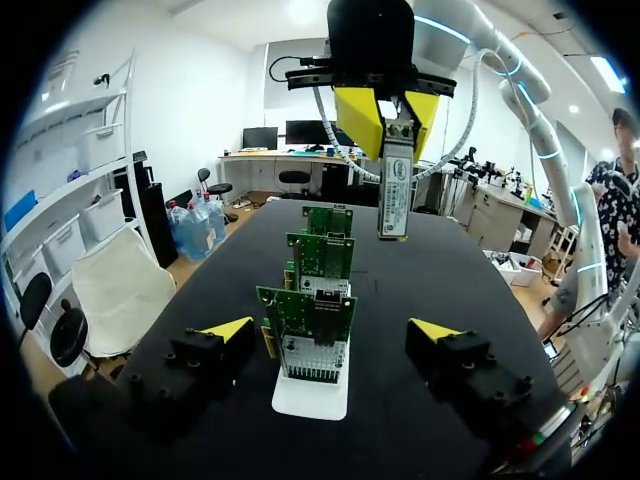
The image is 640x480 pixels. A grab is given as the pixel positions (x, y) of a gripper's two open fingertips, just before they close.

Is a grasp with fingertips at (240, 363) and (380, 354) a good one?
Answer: No

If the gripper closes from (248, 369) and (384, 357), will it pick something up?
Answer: No

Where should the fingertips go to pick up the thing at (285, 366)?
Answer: [[249, 311], [366, 325]]

